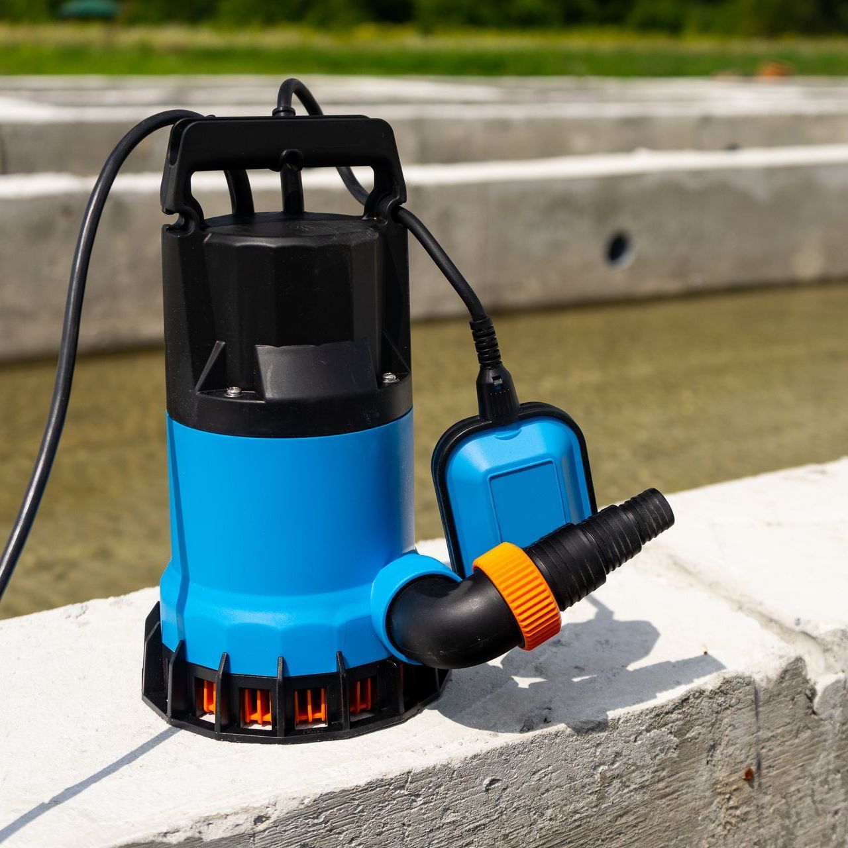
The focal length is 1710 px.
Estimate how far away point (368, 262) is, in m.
0.90
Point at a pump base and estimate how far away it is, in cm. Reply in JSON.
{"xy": [281, 697], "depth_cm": 91.6}
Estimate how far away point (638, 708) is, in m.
0.97
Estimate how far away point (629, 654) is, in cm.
103.3
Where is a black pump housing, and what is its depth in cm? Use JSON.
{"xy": [284, 287], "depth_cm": 88.2}
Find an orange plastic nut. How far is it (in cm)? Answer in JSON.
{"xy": [523, 592], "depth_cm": 88.0}
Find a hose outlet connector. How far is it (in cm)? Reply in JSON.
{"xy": [512, 587], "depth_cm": 88.1}
